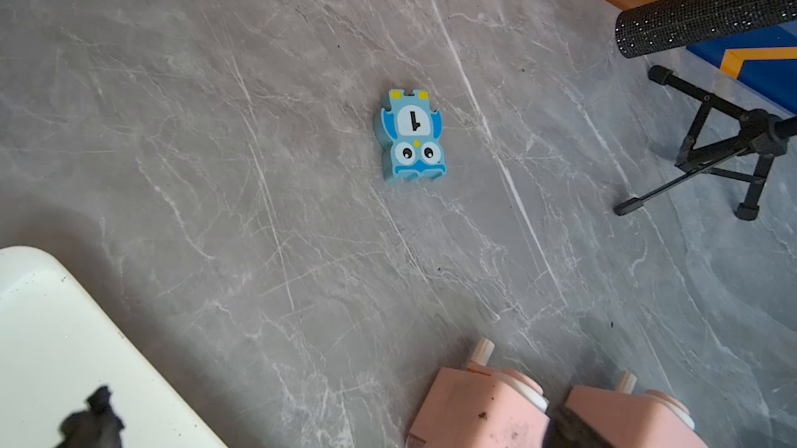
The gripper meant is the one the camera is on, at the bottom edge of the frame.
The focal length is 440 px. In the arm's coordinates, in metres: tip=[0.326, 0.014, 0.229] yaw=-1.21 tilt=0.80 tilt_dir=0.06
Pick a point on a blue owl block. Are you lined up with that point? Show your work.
Blue owl block: pixel (408, 124)
Spot straight below the gripper: (244, 360)
Error right in the image ≈ 0.119 m
Error up in the image ≈ 0.165 m
Image right, in the arm's axes = (cos(yaw), sin(yaw)) = (cos(-1.21), sin(-1.21)) = (0.353, -0.936)
Image up, in the arm's axes = (-sin(yaw), cos(yaw)) = (0.936, 0.353)
Move = error right × image right + error up × image up = 0.119 × (0.353, -0.936) + 0.165 × (0.936, 0.353) = (0.196, -0.053) m
New position = tip + move = (0.326, 0.014) + (0.196, -0.053) = (0.522, -0.039) m
Length of the move = √(0.196² + (-0.053)²) = 0.203 m
Lined up (within 0.02 m)? 0.203 ≥ 0.02, so no
